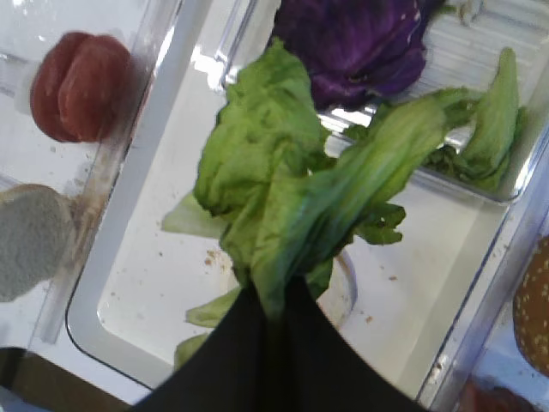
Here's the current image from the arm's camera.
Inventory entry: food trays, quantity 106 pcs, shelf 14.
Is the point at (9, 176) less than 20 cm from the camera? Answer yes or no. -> no
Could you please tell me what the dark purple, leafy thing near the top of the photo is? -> It looks like a piece of purple cabbage.
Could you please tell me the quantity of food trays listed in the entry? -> 106 pcs
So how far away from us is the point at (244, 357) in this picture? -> about 7.7 cm
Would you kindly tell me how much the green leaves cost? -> I can't tell from the photo.
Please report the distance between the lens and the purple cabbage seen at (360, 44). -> about 26.0 cm
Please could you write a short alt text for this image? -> A gripper holds green leaves above a white tray, with other food items around it.
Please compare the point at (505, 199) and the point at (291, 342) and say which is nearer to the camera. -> the point at (291, 342)
